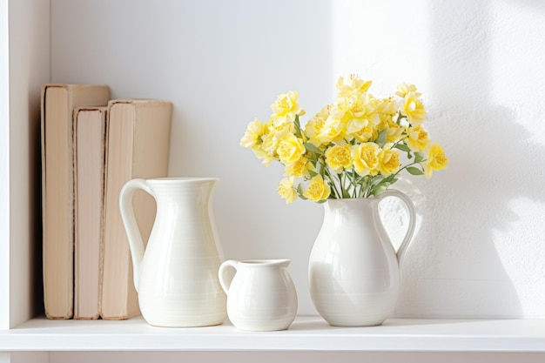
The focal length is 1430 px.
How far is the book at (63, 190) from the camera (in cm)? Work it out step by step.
Edges: (72, 84), (72, 316)
Real size ≈ 24.8 cm
Size in pixels = 316 - 84 = 232 px
Depth = focal length · real size / size in pixels = 1430 · 24.8 / 232 = 152.9 cm
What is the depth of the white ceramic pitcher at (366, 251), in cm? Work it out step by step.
Edges: (388, 189), (355, 327)
Real size ≈ 14.6 cm
Size in pixels = √((388 - 355)² + (327 - 189)²) = 142 px
Depth = focal length · real size / size in pixels = 1430 · 14.6 / 142 = 147.0 cm
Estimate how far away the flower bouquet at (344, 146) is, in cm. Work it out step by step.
Edges: (240, 143), (440, 145)
Real size ≈ 20.5 cm
Size in pixels = √((440 - 240)² + (145 - 143)²) = 200 px
Depth = focal length · real size / size in pixels = 1430 · 20.5 / 200 = 146.6 cm
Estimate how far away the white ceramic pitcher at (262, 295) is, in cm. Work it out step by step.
Edges: (220, 286), (295, 286)
Real size ≈ 7.5 cm
Size in pixels = 295 - 220 = 75 px
Depth = focal length · real size / size in pixels = 1430 · 7.5 / 75 = 143.0 cm
